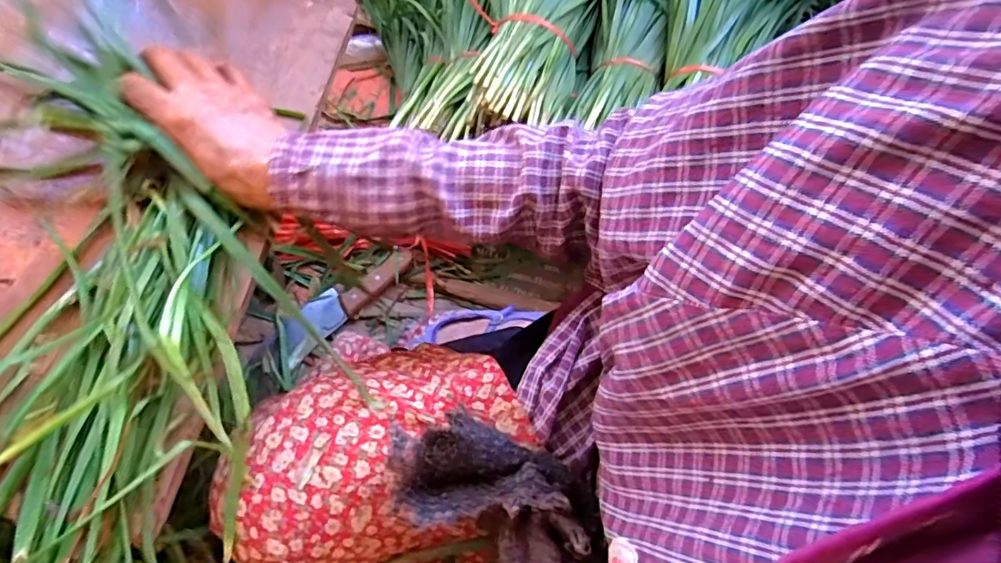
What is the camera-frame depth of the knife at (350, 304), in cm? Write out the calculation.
Edge pixels: (286, 358), (411, 250)
Real span parallel to the image plane ≈ 22.7 cm
Span in the image = √((411 − 286)² + (358 − 250)²) = 165 px
Focal length ≈ 540 px
Distance = focal length × real span / span in the image = 540 × 22.7 / 165 = 74.3 cm
